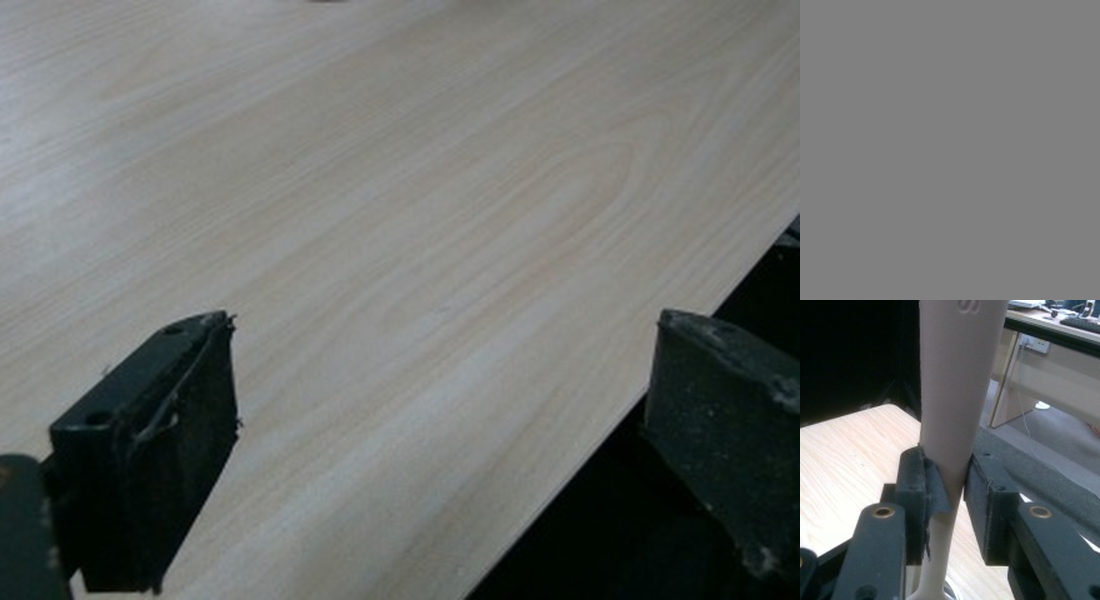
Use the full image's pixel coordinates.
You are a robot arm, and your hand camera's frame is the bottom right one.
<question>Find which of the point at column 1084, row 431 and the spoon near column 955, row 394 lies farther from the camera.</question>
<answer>The farther one is the point at column 1084, row 431.</answer>
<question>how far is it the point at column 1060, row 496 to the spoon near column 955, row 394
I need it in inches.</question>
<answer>It's about 69.6 inches.</answer>
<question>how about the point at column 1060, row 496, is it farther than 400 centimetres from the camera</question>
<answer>No.</answer>
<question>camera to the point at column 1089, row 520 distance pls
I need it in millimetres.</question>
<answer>I'd estimate 1577 millimetres.</answer>
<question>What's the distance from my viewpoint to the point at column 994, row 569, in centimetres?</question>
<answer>Its depth is about 40.9 centimetres.</answer>
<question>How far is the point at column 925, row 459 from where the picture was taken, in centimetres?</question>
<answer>About 9.2 centimetres from the camera.</answer>
